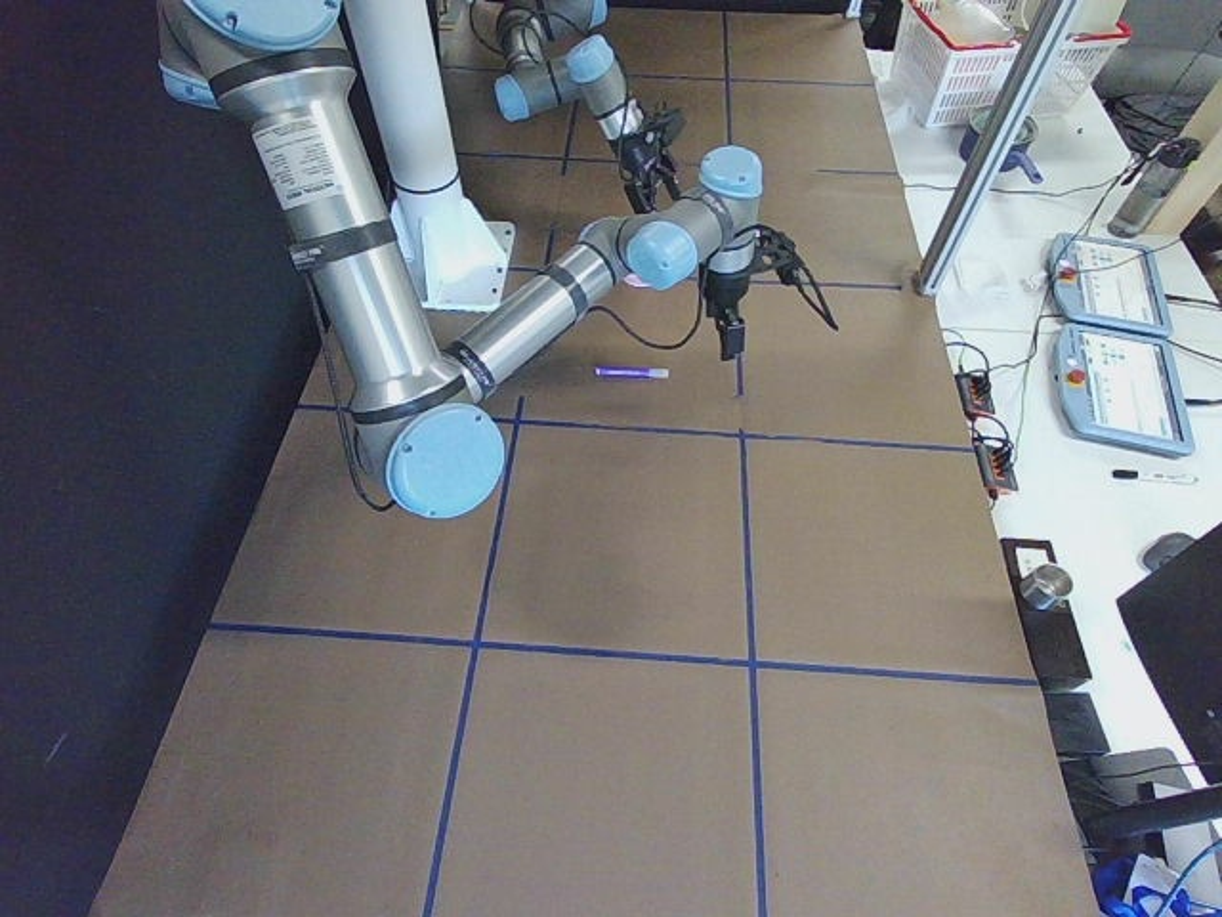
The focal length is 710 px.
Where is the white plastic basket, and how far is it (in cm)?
(1087, 41), 180.6 cm
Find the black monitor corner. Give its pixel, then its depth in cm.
(1175, 612), 90.2 cm
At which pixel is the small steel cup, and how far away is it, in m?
(1045, 585), 1.084 m
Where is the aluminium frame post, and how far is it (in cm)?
(991, 62), 179.5 cm
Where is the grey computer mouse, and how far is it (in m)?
(1167, 547), 1.182 m
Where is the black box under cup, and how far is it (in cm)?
(1054, 639), 106.6 cm
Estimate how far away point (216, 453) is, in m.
1.199
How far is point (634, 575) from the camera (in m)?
1.085
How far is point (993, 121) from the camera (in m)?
1.150
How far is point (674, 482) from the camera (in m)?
1.181
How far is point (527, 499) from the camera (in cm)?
116.3
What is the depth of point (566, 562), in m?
1.099
